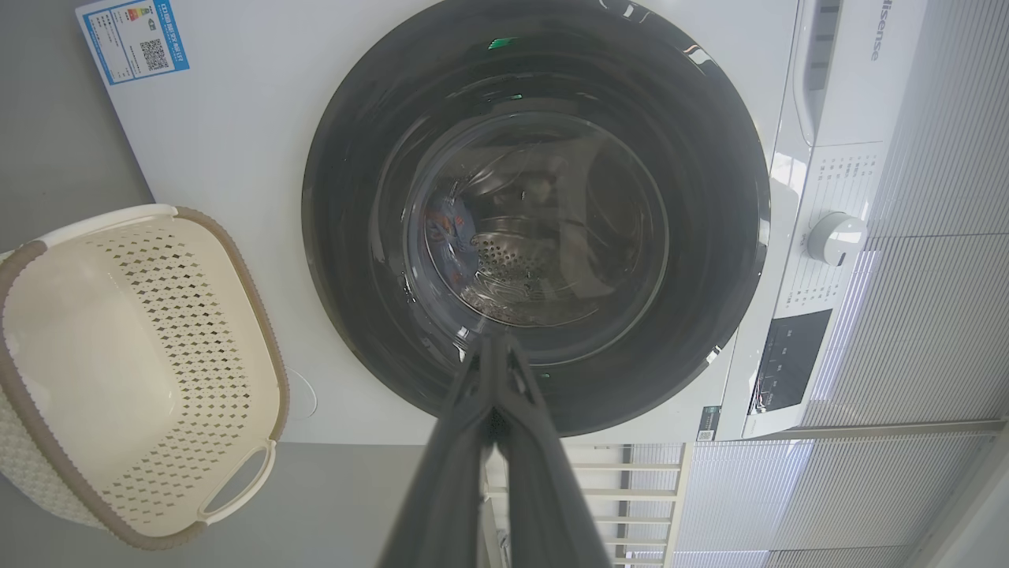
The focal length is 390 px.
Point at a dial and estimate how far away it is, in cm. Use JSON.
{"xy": [835, 237], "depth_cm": 39.6}
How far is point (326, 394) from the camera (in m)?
0.559
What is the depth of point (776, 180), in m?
0.384
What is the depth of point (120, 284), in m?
0.420
